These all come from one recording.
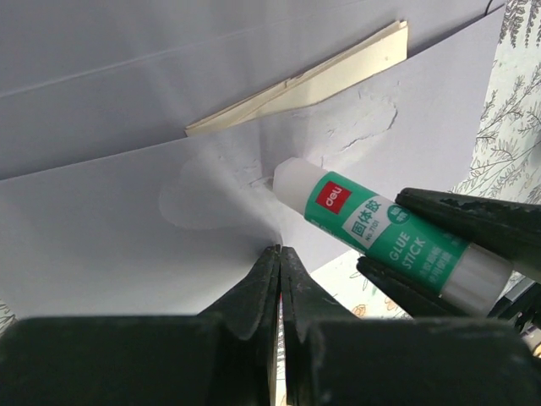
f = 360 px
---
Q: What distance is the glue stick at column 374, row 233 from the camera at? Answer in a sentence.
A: Its depth is about 10.5 cm.
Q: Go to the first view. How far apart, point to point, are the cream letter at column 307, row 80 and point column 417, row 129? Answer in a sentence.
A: It comes to 7.2 cm.
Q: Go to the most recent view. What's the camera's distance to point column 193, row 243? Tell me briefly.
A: About 12.9 cm.
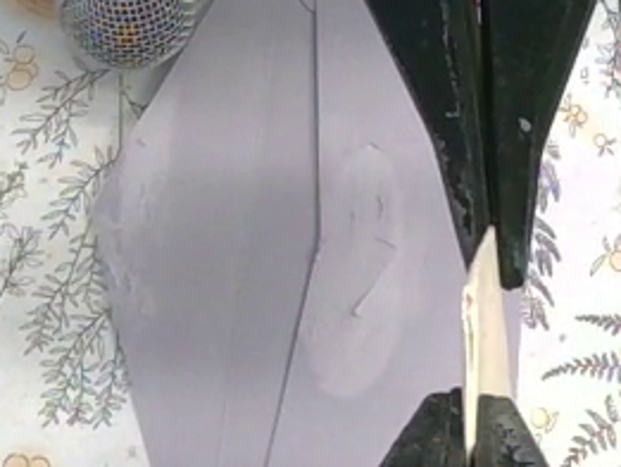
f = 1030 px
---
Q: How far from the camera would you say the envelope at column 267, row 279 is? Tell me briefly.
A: About 40.3 cm from the camera.
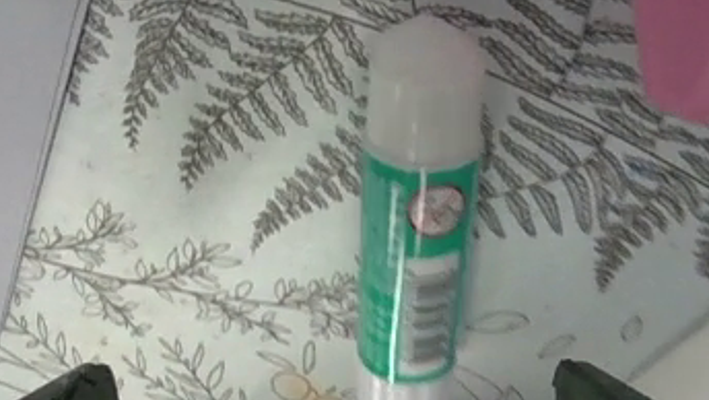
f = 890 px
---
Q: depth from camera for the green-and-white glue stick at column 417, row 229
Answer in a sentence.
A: The depth is 15.3 cm.
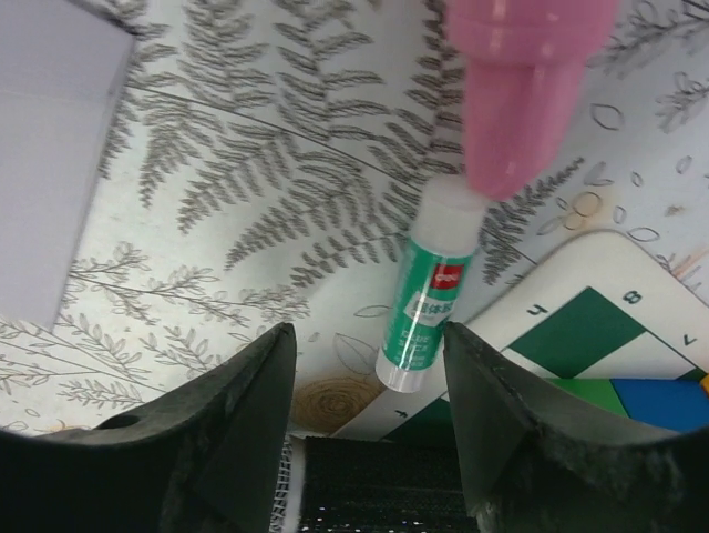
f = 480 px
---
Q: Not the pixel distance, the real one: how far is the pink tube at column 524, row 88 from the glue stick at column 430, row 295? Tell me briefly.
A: Around 6.5 cm, point to point.
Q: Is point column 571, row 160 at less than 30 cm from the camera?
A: yes
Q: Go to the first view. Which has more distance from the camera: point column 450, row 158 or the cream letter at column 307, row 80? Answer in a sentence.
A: Point column 450, row 158 sits farther back.
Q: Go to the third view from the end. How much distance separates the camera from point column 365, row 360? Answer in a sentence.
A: Point column 365, row 360 sits about 39.4 cm away.
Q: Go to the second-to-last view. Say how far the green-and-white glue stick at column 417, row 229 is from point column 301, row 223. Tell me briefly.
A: Straight line: 2.7 cm.
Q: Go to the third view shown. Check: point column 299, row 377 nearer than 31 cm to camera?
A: yes
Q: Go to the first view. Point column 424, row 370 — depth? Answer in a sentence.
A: It's 3.0 cm away.
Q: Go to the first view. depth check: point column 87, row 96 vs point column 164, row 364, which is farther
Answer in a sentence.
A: Point column 87, row 96 sits farther back.
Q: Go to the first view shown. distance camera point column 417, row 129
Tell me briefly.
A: Around 16.6 cm.
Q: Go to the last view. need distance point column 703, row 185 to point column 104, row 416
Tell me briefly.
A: Close to 23.5 cm.
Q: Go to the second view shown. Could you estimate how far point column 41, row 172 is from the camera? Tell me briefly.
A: 41.7 cm, roughly.
